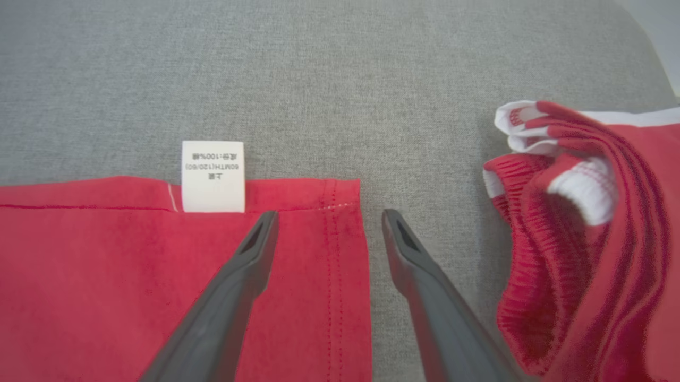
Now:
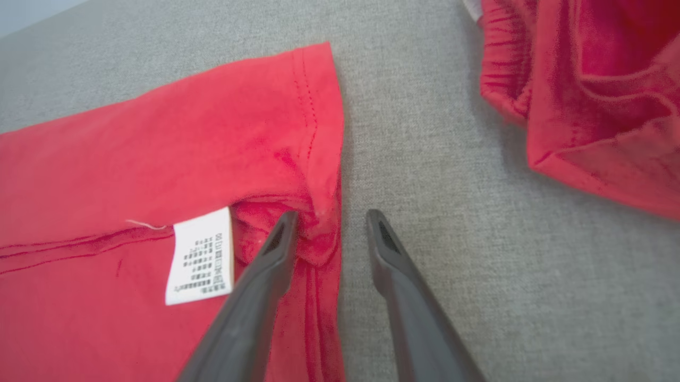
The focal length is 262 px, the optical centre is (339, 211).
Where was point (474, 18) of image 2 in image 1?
[489, 194]
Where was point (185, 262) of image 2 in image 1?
out of view
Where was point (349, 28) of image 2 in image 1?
[365, 175]
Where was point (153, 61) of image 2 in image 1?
[118, 159]
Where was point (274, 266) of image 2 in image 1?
on the gripper
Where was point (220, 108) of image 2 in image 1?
hidden
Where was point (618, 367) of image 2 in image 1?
out of view
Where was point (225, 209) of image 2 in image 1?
out of view
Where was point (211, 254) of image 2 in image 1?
out of view
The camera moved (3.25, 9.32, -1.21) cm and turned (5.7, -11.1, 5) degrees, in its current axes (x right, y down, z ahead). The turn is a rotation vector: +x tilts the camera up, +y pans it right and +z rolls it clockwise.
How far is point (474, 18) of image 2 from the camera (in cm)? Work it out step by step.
In image 1: (489, 194)
Lens distortion: small
With the camera's turn undone = (489, 194) rotated by (-5.7, 11.1, -5) degrees = (564, 202)
Disparity in y = 202 - 18 = 184 px
Pixels from centre = 202 - 211 = -9 px
Depth = (focal length × move down - pixels from centre × move ahead) / disparity = (262 × 9.32 - (-9) × (-1.21)) / 184 = (2441.84 - 10.89) / 184 = 2430.95 / 184 = 13.2 cm
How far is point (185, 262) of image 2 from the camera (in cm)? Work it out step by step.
In image 1: out of view, so can't triangulate
Depth ≈ 10.4 cm
